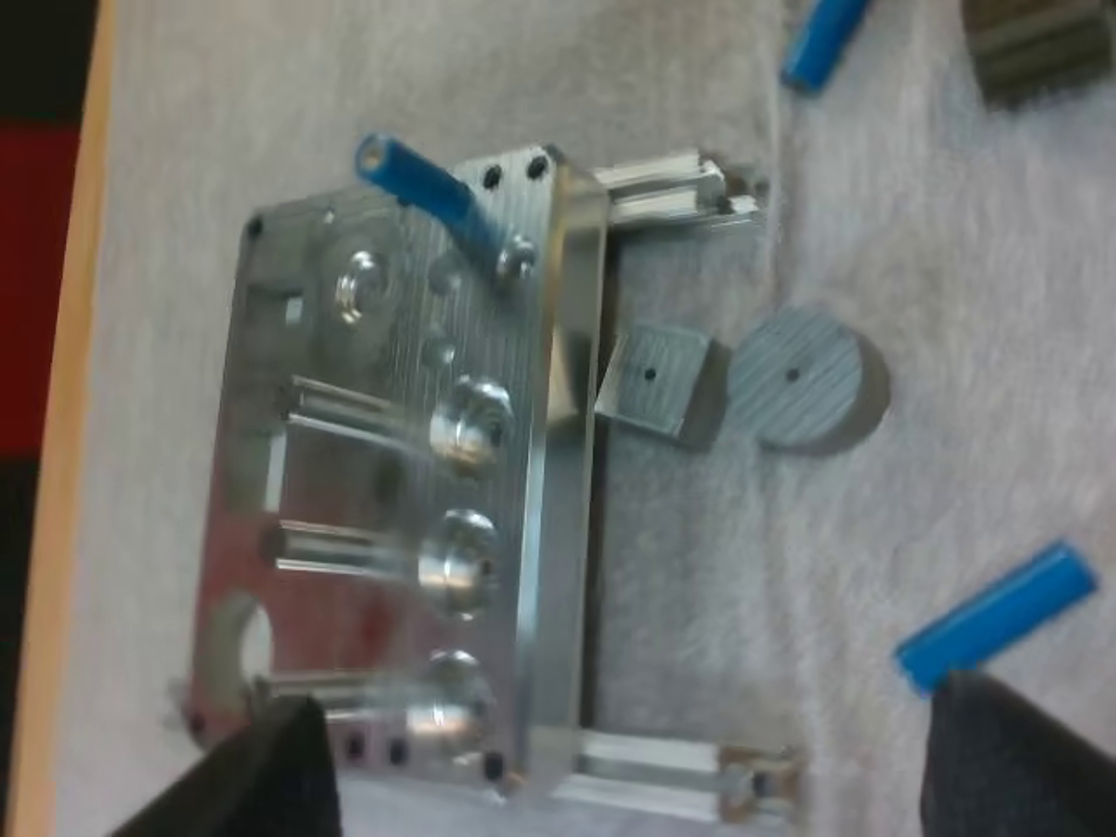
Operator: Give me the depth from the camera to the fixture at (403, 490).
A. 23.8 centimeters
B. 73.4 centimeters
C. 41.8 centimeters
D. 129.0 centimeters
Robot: C
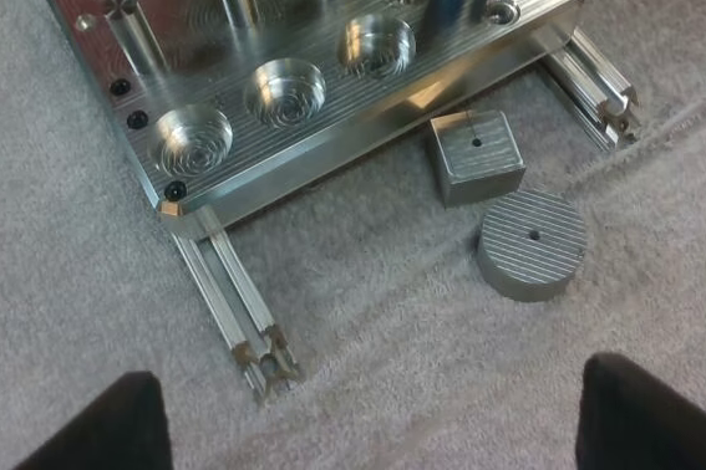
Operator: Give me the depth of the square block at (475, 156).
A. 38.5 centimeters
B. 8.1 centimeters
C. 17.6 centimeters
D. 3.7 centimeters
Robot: A
